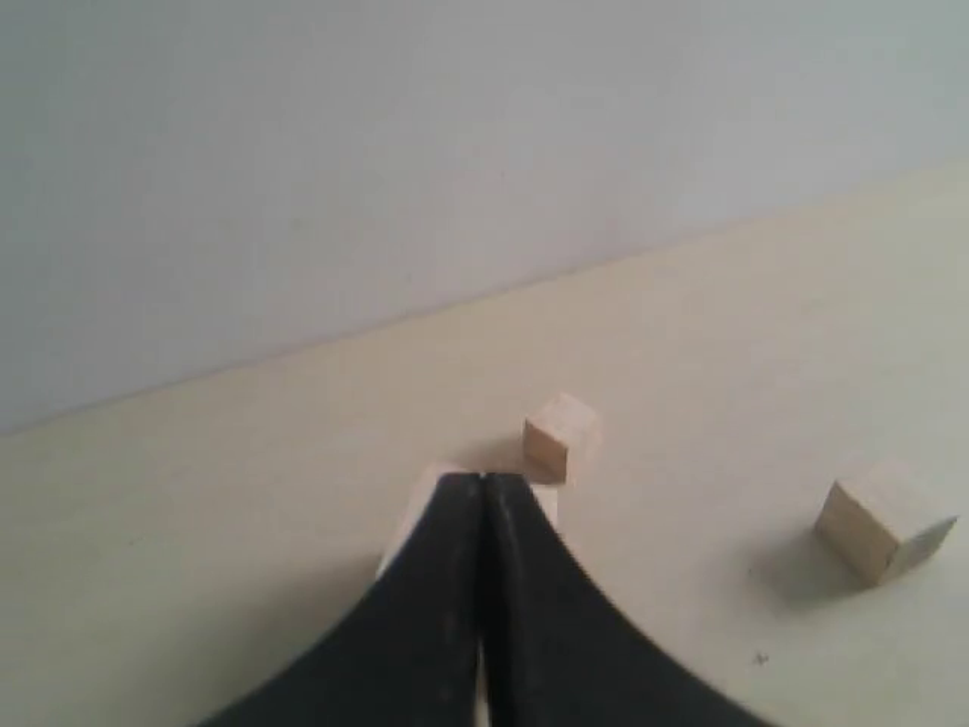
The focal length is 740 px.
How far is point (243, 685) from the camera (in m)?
0.43
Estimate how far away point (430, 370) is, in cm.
62.1
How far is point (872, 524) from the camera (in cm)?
43.7
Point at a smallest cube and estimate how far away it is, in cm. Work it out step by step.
Location: (563, 435)
Edges: (541, 466), (584, 403)
Size in the image = √((584 − 541)² + (466 − 403)²) = 76 px
Actual size ≈ 5.4 cm
Depth = focal length × actual size ÷ size in the image = 740 × 5.4 ÷ 76 = 52.6 cm
